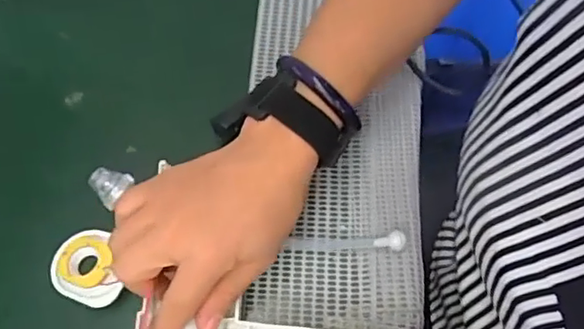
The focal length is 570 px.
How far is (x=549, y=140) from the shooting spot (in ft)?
1.032

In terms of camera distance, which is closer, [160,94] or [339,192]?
[339,192]

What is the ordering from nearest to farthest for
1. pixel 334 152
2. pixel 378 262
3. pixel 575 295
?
pixel 575 295 < pixel 334 152 < pixel 378 262

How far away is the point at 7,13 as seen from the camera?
48.1 cm

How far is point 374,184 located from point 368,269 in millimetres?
65

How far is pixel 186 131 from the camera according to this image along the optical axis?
19.13 inches

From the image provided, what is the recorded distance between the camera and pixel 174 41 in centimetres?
52.0

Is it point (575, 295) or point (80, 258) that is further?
point (80, 258)

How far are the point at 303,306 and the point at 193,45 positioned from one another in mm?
268

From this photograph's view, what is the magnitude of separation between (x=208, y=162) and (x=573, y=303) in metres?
0.205

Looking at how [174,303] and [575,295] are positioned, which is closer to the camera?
[575,295]

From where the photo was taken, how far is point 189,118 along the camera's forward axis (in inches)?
19.62

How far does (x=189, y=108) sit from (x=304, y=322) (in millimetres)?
222

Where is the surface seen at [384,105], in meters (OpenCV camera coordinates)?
(0.070, -0.044, 0.434)

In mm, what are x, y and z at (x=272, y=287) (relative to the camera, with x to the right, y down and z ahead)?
(-13, 83, 384)

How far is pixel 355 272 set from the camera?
387mm

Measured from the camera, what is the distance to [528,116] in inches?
12.63

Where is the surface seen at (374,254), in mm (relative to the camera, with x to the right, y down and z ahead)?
(56, 61, 390)

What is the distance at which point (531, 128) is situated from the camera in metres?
0.321

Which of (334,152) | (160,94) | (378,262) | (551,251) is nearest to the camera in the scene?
(551,251)

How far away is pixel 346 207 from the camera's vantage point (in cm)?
41.0

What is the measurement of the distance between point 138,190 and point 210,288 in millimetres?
76

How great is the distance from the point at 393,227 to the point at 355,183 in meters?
0.042
